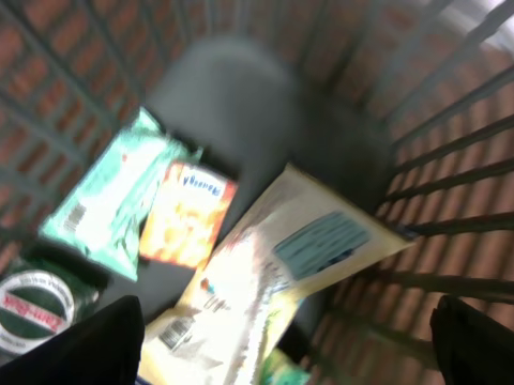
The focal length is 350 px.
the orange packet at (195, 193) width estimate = 2.1 inches
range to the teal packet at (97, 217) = 10.2 inches
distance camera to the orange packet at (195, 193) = 10.4 inches
